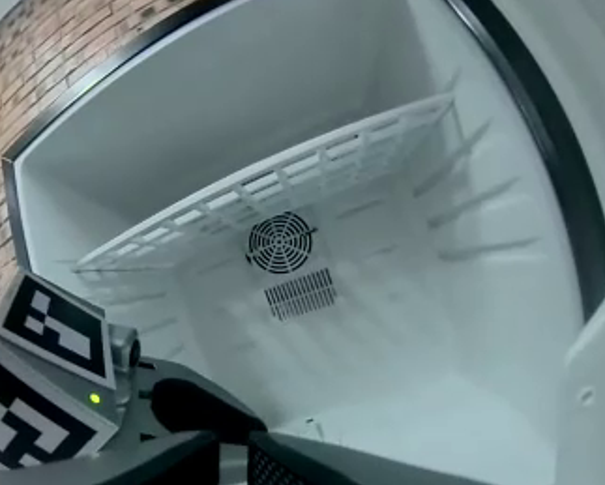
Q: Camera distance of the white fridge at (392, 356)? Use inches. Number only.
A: 14
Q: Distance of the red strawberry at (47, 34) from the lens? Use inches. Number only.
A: not in the image
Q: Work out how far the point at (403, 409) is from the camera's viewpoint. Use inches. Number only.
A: 13
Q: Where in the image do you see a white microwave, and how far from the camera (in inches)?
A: no white microwave in view
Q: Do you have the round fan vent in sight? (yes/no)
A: yes
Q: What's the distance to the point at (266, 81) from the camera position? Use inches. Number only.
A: 11
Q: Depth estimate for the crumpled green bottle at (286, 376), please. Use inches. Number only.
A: not in frame
